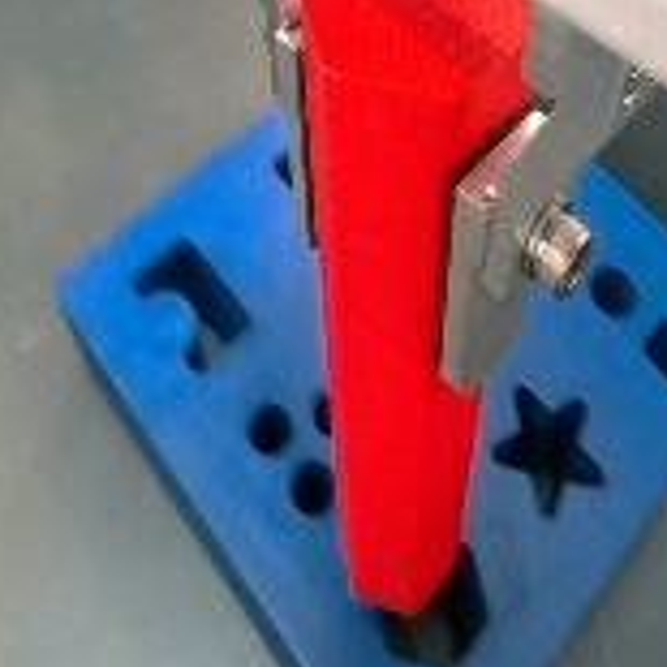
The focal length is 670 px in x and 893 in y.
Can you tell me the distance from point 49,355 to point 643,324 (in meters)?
0.286

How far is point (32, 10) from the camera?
1.514ft

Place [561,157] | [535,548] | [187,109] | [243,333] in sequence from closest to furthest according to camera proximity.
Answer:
1. [561,157]
2. [535,548]
3. [243,333]
4. [187,109]

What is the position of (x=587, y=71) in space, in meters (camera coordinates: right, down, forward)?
(0.035, -0.027, 0.092)

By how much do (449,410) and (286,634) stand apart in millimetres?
109

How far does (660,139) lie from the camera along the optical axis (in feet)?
1.156

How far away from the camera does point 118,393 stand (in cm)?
28.1

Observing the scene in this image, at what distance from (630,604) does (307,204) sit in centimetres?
22.6

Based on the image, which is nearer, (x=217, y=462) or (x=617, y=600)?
(x=217, y=462)

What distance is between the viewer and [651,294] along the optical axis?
0.299 m

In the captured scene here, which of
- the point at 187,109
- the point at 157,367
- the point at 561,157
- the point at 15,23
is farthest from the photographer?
the point at 15,23

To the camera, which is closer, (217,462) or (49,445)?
(217,462)

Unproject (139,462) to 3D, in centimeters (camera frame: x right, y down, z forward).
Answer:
(-9.1, 4.6, 31.9)

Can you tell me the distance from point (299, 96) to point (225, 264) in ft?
0.584

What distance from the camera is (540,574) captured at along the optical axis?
0.797 feet

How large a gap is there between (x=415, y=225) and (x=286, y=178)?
22.4 centimetres

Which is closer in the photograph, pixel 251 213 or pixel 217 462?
pixel 217 462

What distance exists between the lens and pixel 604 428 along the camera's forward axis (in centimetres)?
27.0

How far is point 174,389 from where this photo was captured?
278 mm

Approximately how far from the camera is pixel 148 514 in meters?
0.308

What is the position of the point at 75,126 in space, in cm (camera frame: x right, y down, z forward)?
(-15.3, -9.1, 41.5)

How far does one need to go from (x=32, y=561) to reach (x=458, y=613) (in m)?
0.187

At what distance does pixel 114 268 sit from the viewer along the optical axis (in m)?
0.305
